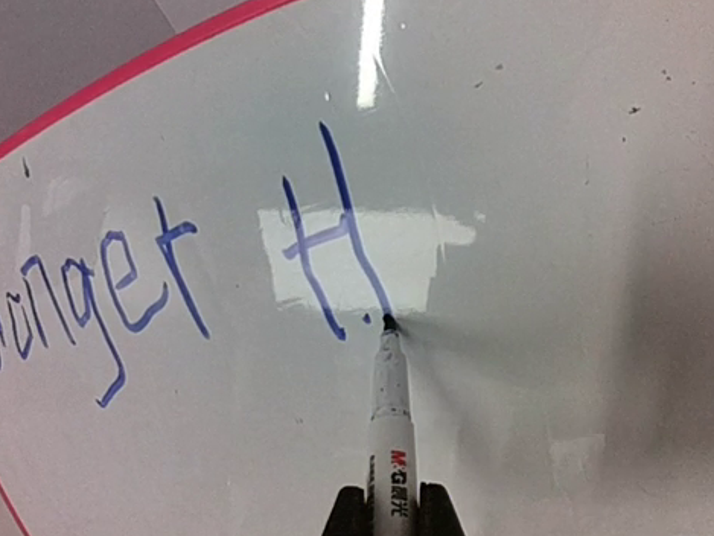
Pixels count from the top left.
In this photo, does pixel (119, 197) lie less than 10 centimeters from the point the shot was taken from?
no
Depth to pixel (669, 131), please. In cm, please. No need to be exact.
11 centimeters
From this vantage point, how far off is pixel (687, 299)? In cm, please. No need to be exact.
11 centimeters
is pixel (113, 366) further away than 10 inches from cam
no
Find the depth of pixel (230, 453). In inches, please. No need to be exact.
7 inches
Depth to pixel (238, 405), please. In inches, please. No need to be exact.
7 inches
